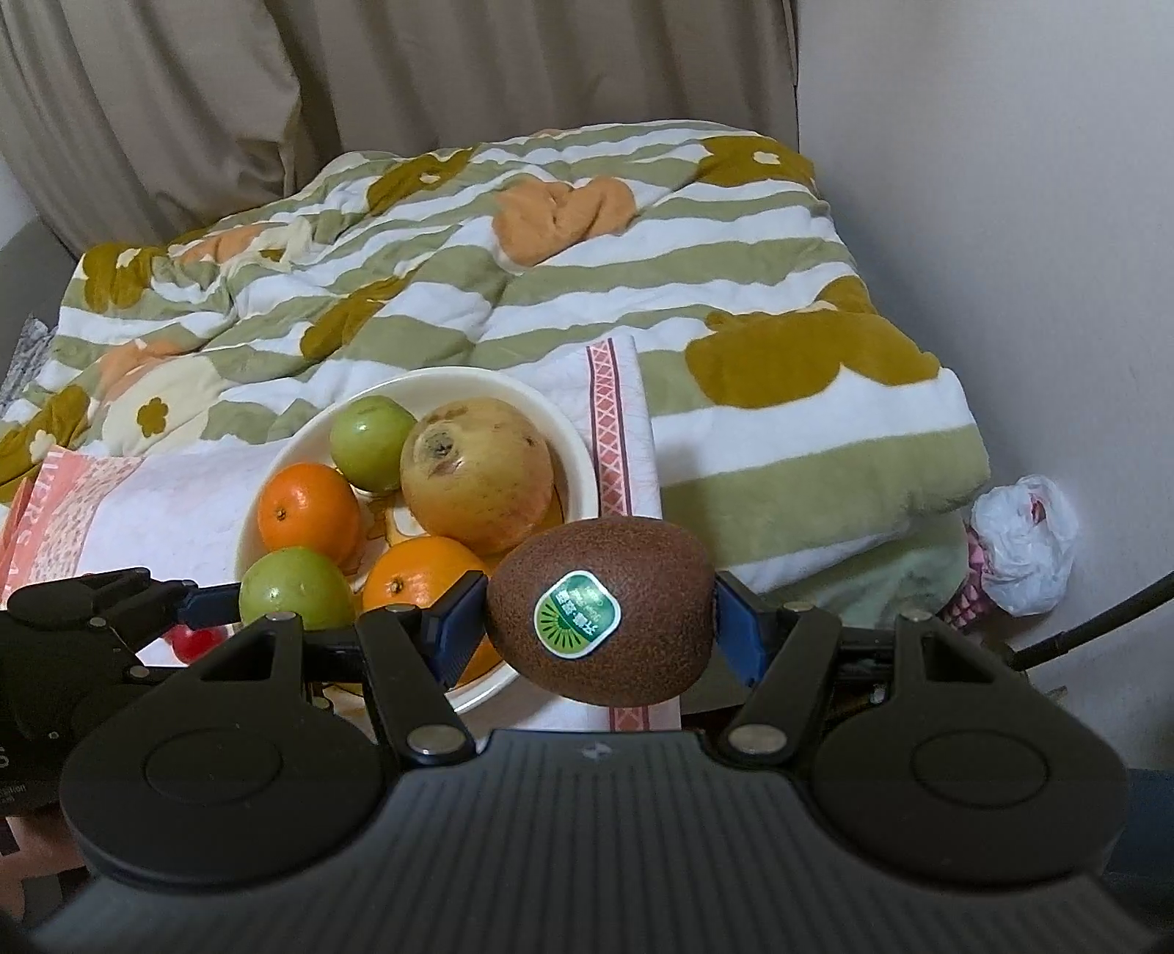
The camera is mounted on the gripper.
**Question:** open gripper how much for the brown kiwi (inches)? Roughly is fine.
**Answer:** 2 inches.

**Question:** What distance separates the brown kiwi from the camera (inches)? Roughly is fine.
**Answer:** 4 inches.

